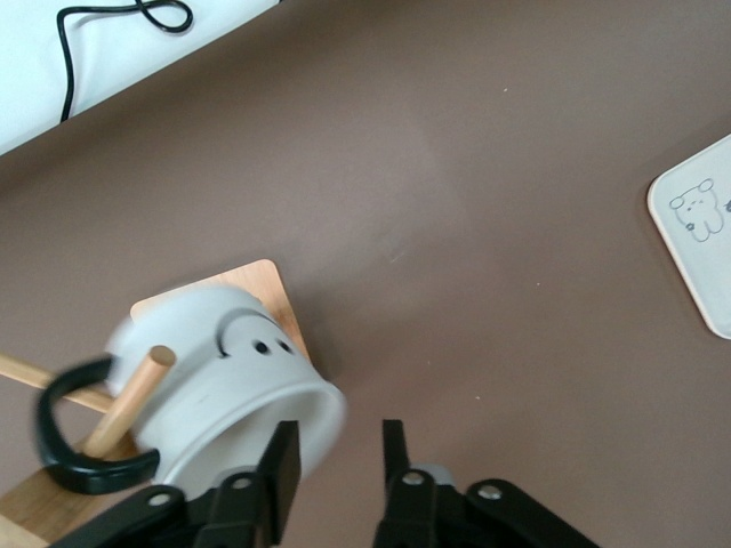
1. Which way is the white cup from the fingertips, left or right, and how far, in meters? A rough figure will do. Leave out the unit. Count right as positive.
-0.04
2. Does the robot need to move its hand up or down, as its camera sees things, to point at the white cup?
up
